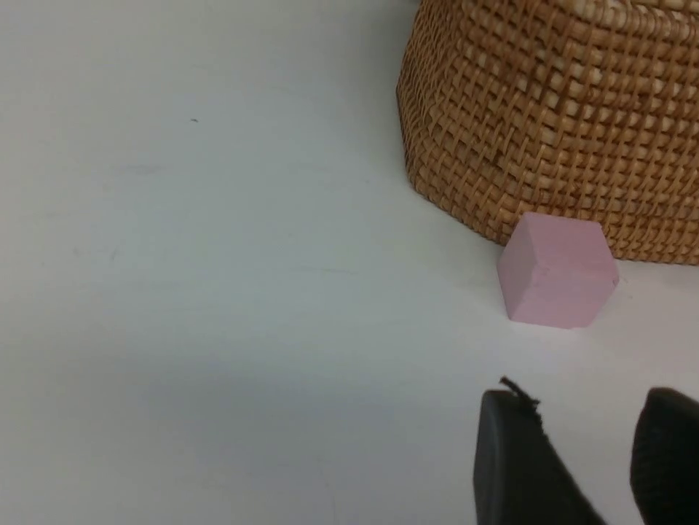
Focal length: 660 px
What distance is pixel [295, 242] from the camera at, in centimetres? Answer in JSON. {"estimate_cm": 29.5}
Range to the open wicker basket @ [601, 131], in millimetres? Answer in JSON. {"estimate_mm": 273}
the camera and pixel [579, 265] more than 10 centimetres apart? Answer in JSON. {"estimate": true}
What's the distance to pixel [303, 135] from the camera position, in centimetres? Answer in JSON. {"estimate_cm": 35.4}
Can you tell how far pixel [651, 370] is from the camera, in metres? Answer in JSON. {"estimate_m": 0.287}
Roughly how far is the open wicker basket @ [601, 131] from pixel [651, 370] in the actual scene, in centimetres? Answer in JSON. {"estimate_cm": 10.4}
